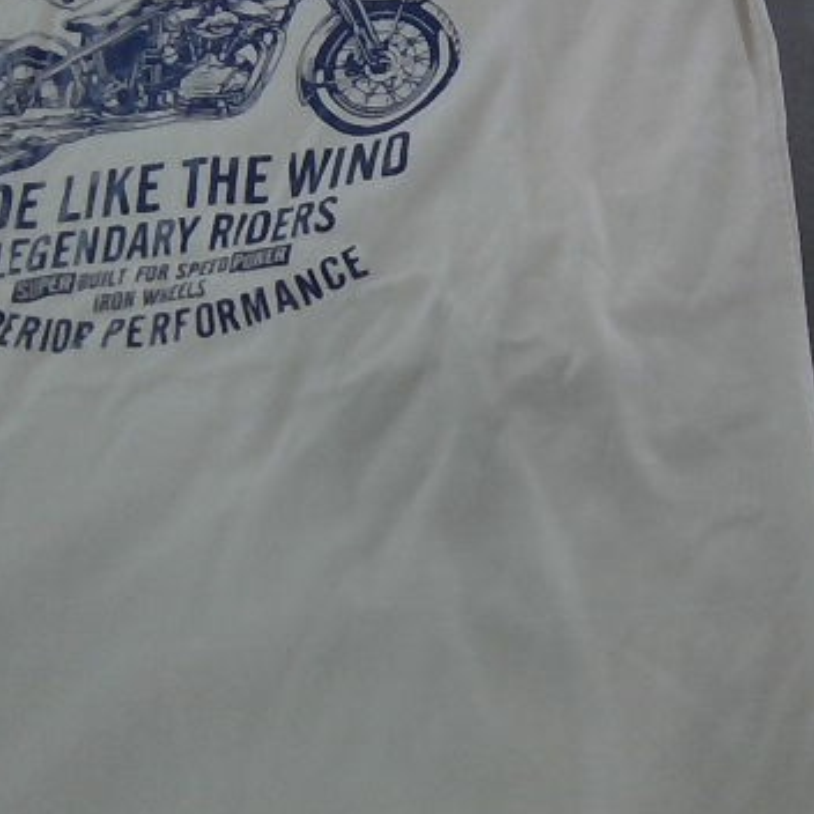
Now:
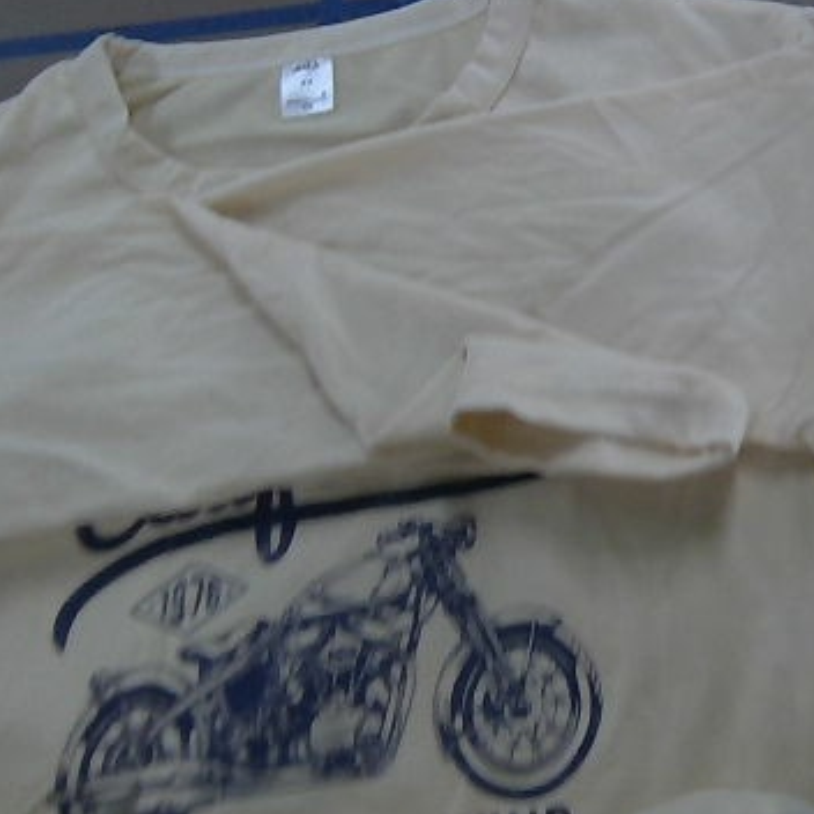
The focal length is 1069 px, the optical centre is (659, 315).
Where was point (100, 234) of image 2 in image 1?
out of view
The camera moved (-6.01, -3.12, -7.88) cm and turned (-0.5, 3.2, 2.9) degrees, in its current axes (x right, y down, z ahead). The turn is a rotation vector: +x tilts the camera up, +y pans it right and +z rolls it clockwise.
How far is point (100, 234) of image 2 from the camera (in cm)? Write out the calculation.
Match in image 1: out of view, so can't triangulate
Estimated depth ~ 41.1 cm
